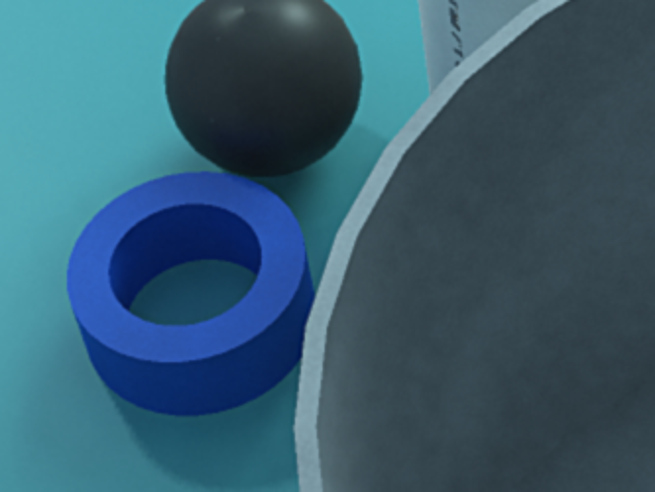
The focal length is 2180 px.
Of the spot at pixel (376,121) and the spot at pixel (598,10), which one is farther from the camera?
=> the spot at pixel (376,121)
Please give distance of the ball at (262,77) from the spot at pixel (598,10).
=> 114 mm
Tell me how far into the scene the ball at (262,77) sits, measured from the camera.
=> 450 mm
